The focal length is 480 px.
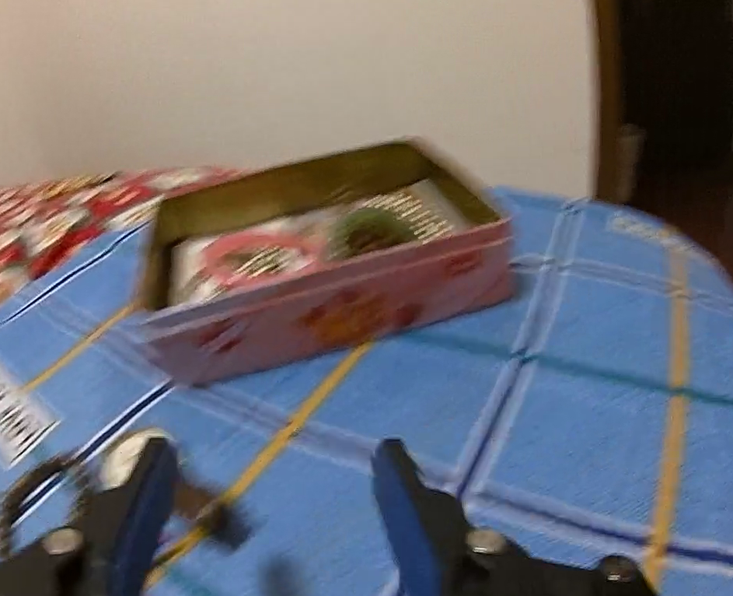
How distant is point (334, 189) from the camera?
354 millimetres

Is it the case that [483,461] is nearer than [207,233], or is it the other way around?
[483,461]

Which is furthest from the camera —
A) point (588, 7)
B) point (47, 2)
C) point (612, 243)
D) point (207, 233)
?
point (47, 2)

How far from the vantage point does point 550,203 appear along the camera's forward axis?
331mm

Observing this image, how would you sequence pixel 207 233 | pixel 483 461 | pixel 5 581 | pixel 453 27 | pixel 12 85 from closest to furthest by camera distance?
pixel 5 581
pixel 483 461
pixel 207 233
pixel 453 27
pixel 12 85

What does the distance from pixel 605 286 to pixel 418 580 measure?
222mm

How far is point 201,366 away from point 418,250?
0.389ft

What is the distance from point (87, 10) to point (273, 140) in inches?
37.29

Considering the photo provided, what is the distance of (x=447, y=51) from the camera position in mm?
1129

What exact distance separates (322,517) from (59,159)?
2.362 meters

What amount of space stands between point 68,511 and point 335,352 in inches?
5.91

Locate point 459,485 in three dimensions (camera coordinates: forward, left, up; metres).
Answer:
(0.166, -0.037, -0.068)

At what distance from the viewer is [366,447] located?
0.612ft

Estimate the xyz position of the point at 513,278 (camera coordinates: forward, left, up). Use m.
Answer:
(0.269, -0.086, 0.012)

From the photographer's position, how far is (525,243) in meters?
0.293

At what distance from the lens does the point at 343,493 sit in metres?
0.168

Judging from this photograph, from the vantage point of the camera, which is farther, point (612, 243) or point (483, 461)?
point (612, 243)

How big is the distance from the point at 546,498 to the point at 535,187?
1.238 meters

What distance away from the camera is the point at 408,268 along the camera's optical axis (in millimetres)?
226

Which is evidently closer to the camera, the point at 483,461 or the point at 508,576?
the point at 508,576

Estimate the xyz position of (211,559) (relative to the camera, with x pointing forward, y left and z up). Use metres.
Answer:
(0.146, 0.052, -0.094)

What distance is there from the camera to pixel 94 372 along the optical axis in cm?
23.8

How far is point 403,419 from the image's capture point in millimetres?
197
